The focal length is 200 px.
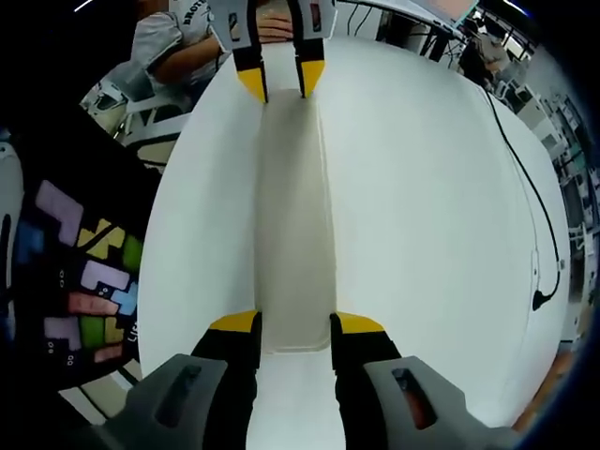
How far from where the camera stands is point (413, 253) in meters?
0.156

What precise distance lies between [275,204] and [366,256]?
0.279 ft

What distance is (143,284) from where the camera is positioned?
0.150 metres

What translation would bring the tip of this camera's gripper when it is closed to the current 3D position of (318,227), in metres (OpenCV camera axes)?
(0.003, -0.053, 0.007)

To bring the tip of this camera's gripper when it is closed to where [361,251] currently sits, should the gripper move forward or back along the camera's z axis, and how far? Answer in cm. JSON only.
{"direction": "forward", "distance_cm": 3.0}

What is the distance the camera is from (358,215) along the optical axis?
16.6 cm

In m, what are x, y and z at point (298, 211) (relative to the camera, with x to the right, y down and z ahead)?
(0.000, -0.009, 0.138)

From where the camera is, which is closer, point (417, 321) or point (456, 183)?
point (417, 321)

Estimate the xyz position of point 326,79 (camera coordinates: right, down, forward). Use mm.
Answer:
(39, -198, 215)

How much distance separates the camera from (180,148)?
18.9cm

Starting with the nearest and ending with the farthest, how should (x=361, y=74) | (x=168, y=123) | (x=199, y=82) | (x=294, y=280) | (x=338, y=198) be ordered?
(x=294, y=280) → (x=338, y=198) → (x=361, y=74) → (x=168, y=123) → (x=199, y=82)

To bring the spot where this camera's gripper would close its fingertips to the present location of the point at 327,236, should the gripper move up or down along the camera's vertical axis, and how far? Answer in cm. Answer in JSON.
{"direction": "up", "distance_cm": 4.7}

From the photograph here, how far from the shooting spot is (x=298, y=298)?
12.0 centimetres

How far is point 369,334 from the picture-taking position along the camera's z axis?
0.079 metres

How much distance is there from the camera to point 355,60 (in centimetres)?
23.3

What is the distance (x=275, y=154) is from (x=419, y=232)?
0.147 meters

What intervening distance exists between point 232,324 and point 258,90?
185 millimetres

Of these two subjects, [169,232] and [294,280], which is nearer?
[294,280]

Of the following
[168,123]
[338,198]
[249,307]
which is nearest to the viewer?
[249,307]

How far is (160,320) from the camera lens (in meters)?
0.141

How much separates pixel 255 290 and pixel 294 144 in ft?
0.379

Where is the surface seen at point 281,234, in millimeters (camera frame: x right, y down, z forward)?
(-11, 7, 133)

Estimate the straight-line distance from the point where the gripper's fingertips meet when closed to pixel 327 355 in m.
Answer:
0.055

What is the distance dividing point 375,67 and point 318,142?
23.0 centimetres

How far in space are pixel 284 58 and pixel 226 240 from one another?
0.291 metres

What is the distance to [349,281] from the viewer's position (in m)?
0.151

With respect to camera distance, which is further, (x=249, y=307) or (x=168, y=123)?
(x=168, y=123)
